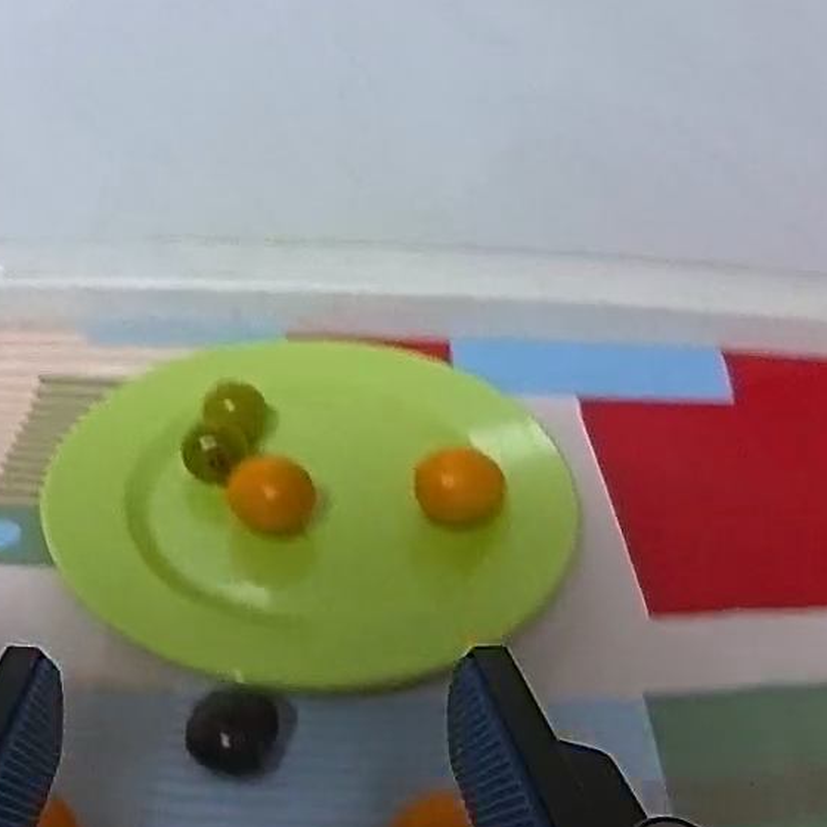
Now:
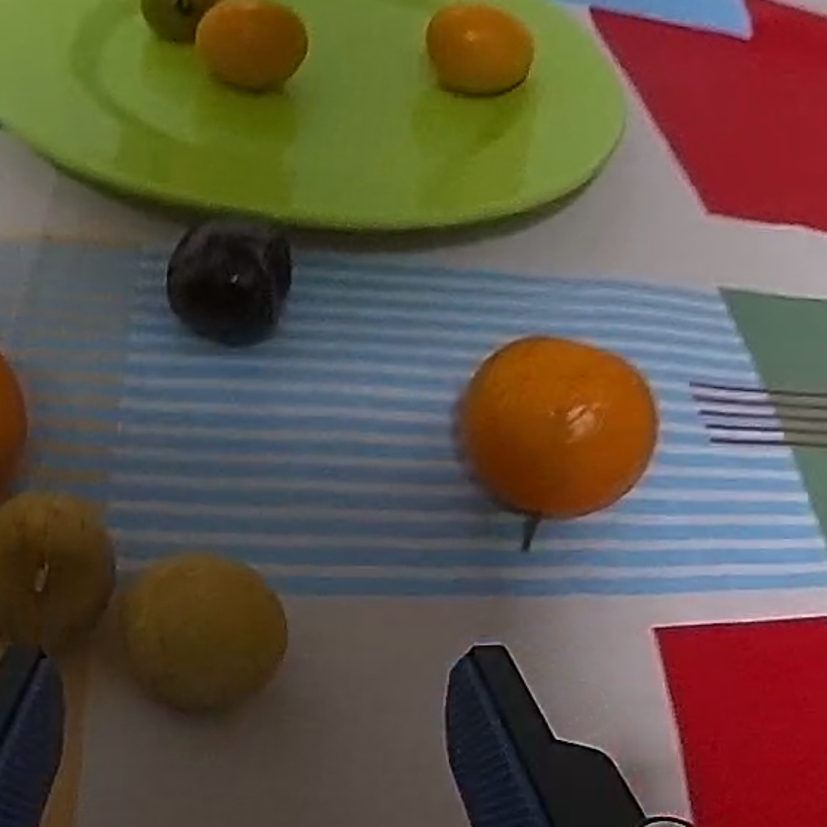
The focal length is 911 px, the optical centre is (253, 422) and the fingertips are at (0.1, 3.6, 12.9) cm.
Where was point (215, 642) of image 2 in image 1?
out of view
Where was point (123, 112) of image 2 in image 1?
[165, 563]
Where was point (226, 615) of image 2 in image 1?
out of view
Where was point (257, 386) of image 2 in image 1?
[258, 812]
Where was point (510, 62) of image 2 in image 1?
[483, 500]
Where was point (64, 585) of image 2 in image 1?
out of view
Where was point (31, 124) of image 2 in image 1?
[93, 572]
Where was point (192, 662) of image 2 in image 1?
out of view
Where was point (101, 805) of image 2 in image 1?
out of view
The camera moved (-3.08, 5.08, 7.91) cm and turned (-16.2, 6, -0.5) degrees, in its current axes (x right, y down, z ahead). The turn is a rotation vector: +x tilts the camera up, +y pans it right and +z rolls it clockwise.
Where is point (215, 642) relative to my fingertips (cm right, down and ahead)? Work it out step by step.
In image 1: out of view, so can't triangulate
Estimated depth ≈ 14.5 cm
Right of the camera = (x − centre x) × depth ÷ focal length = (215 − 253) × 14.5 ÷ 911 = -0.6 cm
Down from the camera = (y − centre y) × depth ÷ focal length = (642 − 422) × 14.5 ÷ 911 = 3.5 cm
Offset = (right, down, depth) − fingertips = (-0.6, 3.5, 14.5) − (0.1, 3.6, 12.9) = (-0.7, -0.1, 1.6) cm
Between the fingers? no
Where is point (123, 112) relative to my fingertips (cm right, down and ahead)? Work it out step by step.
In image 1: (165, 563)
Lens distortion: too large to triangulate
Estimated depth ≈ 26.5 cm
Right of the camera ≈ -4.0 cm
Down from the camera ≈ -9.5 cm
Offset = (right, down, depth) − fingertips = (-4.0, -9.5, 26.5) − (0.1, 3.6, 12.9) = (-4.1, -13.1, 13.6) cm
Between the fingers? no
